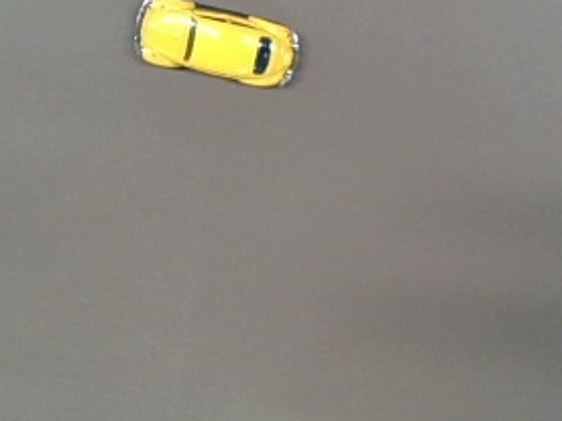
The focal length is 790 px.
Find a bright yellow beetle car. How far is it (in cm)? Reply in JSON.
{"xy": [251, 49], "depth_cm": 53.0}
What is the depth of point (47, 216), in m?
0.586
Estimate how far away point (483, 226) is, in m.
0.590
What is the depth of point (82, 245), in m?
0.590
